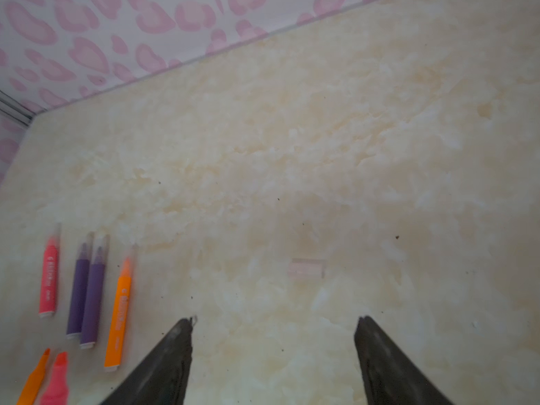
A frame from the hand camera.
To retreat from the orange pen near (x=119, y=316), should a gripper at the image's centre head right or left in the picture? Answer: right
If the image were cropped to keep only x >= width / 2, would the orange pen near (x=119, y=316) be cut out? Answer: yes
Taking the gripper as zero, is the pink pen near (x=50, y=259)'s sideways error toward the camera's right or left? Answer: left
